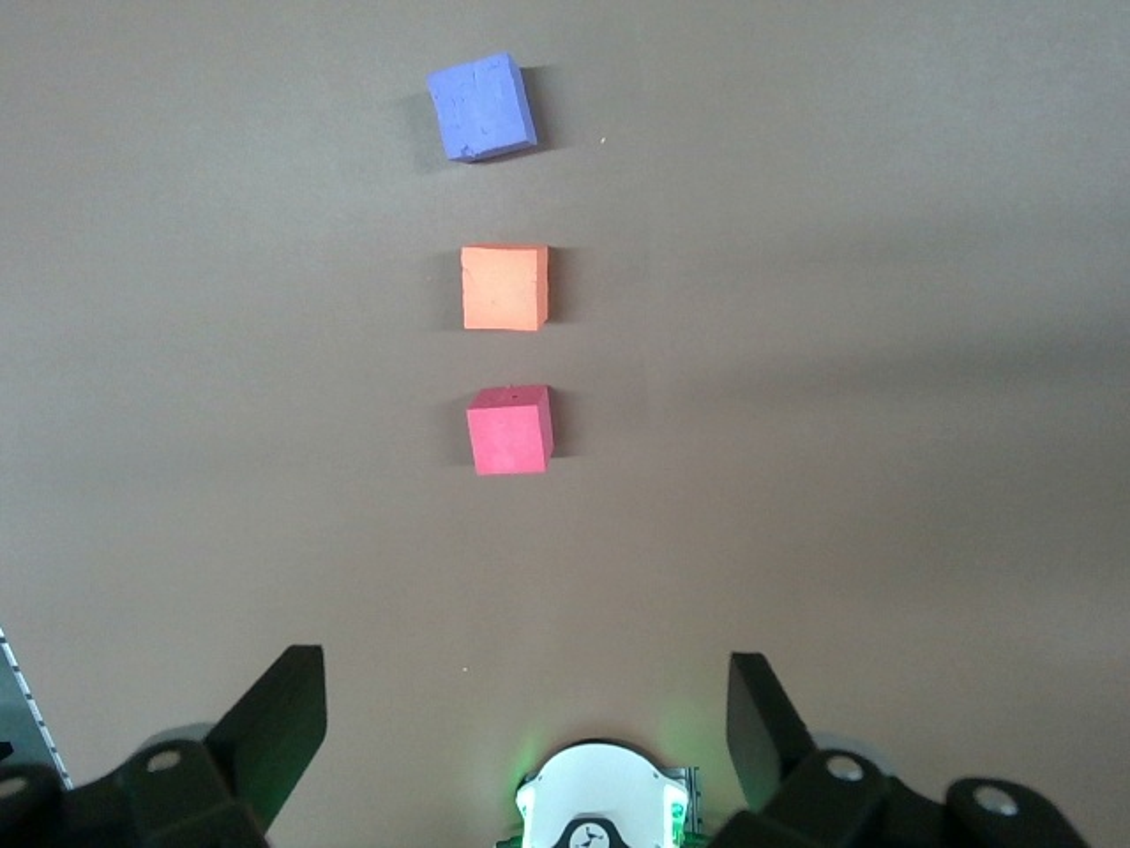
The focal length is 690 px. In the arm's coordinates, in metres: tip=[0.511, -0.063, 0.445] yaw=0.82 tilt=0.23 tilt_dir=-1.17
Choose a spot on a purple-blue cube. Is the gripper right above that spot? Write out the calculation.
Purple-blue cube: at (481, 108)
Spot straight below the gripper: (606, 350)
Error right in the image: about -0.085 m
Error up in the image: about 0.186 m
Image right, in the arm's axes = (cos(yaw), sin(yaw)) = (cos(0.82), sin(0.82)) = (0.682, 0.731)
Image up, in the arm's axes = (-sin(yaw), cos(yaw)) = (-0.731, 0.682)
Move = error right * image right + error up * image up = -0.085 * (0.682, 0.731) + 0.186 * (-0.731, 0.682) = (-0.194, 0.065) m
Goal = tip + move = (0.511, -0.063) + (-0.194, 0.065) = (0.317, 0.002) m
Length of the move = sqrt((-0.194)^2 + 0.065^2) = 0.205 m
Lined up (within 0.02 m)? 0.205 >= 0.02, so no
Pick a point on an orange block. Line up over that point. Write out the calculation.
Orange block: at (505, 287)
Spot straight below the gripper: (606, 350)
Error right in the image: about -0.074 m
Error up in the image: about 0.061 m
Image right, in the arm's axes = (cos(yaw), sin(yaw)) = (cos(0.82), sin(0.82)) = (0.682, 0.731)
Image up, in the arm's axes = (-sin(yaw), cos(yaw)) = (-0.731, 0.682)
Move = error right * image right + error up * image up = -0.074 * (0.682, 0.731) + 0.061 * (-0.731, 0.682) = (-0.095, -0.012) m
Goal = tip + move = (0.511, -0.063) + (-0.095, -0.012) = (0.416, -0.075) m
Length of the move = sqrt((-0.095)^2 + (-0.012)^2) = 0.096 m
Lined up already (within 0.02 m)? 0.096 >= 0.02, so no
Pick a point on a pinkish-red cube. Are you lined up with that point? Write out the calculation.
Pinkish-red cube: at (509, 431)
Spot straight below the gripper: (606, 350)
Error right in the image: about -0.078 m
Error up in the image: about -0.057 m
Image right, in the arm's axes = (cos(yaw), sin(yaw)) = (cos(0.82), sin(0.82)) = (0.682, 0.731)
Image up, in the arm's axes = (-sin(yaw), cos(yaw)) = (-0.731, 0.682)
Move = error right * image right + error up * image up = -0.078 * (0.682, 0.731) + (-0.057) * (-0.731, 0.682) = (-0.012, -0.096) m
Goal = tip + move = (0.511, -0.063) + (-0.012, -0.096) = (0.499, -0.159) m
Length of the move = sqrt((-0.012)^2 + (-0.096)^2) = 0.097 m
Lined up (within 0.02 m)? 0.097 >= 0.02, so no
